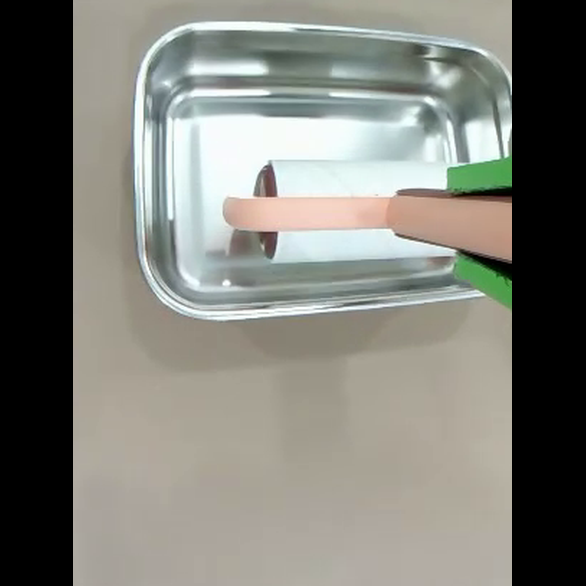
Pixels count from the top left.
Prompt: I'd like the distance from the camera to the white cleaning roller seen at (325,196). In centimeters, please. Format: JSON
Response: {"estimate_cm": 19.1}

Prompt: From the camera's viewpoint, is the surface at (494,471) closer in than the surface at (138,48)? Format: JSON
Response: {"estimate": false}

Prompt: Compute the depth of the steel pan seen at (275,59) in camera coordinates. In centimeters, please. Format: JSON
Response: {"estimate_cm": 23.6}

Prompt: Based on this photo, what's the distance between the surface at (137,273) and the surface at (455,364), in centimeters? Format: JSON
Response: {"estimate_cm": 17.8}

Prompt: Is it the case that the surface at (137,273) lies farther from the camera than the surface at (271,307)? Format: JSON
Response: {"estimate": true}

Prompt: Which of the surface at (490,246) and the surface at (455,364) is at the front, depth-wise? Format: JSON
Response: {"estimate": "surface at (490,246)"}

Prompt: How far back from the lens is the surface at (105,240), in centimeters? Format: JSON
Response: {"estimate_cm": 24.8}

